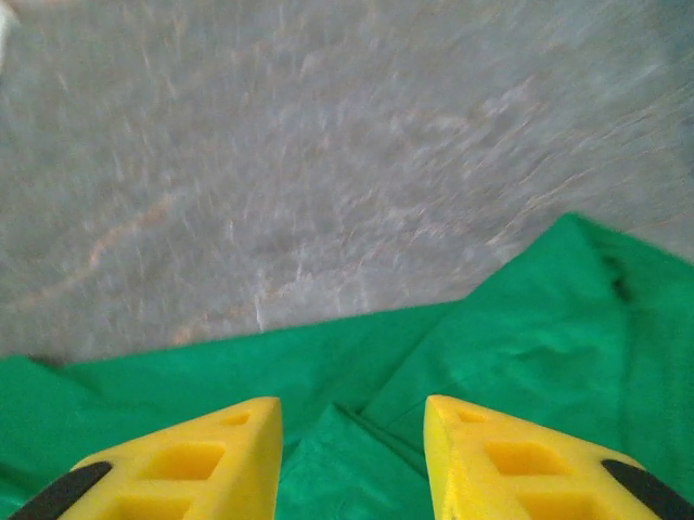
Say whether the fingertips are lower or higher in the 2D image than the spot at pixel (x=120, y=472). Higher
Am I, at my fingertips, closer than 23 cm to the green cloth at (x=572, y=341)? Yes
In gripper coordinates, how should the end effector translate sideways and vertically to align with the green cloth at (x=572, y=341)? 9.7 cm to the right / 4.2 cm down
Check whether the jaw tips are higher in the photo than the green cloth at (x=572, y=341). No
